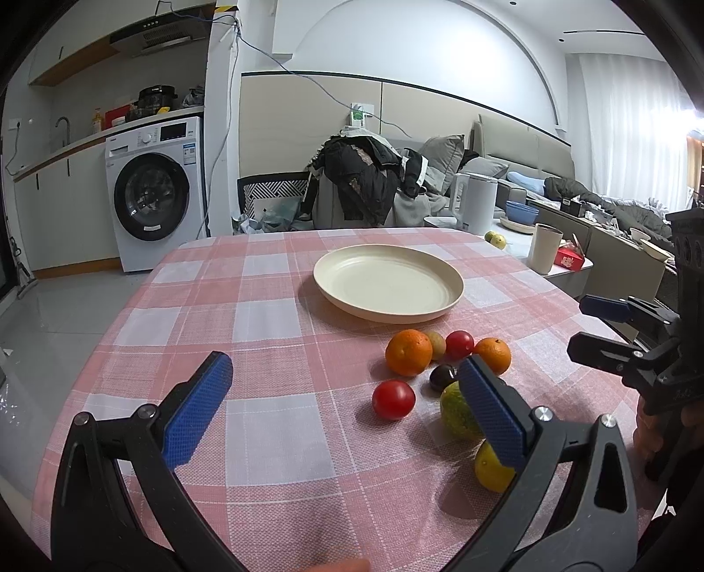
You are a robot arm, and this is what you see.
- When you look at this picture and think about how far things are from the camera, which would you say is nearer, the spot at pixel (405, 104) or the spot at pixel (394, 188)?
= spot at pixel (394, 188)
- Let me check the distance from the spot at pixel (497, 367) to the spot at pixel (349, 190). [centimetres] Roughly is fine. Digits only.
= 107
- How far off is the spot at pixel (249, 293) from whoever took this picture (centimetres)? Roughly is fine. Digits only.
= 34
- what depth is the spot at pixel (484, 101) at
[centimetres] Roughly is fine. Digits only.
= 191
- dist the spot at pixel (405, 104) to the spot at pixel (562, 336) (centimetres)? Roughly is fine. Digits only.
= 209
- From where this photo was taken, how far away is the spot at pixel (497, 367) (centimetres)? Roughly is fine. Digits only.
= 20
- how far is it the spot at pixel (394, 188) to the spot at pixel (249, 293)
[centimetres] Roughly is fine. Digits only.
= 114
